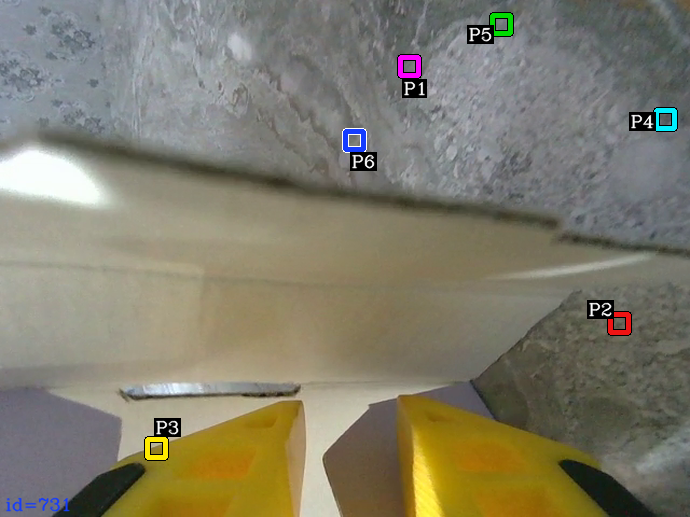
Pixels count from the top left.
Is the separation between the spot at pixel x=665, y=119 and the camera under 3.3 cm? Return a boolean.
false

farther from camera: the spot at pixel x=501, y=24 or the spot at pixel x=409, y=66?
spot at pixel x=409, y=66

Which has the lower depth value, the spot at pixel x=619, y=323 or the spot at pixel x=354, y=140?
spot at pixel x=619, y=323

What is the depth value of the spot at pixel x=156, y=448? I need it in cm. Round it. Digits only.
7

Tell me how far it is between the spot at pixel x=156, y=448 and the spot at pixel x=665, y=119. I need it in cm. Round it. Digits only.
11

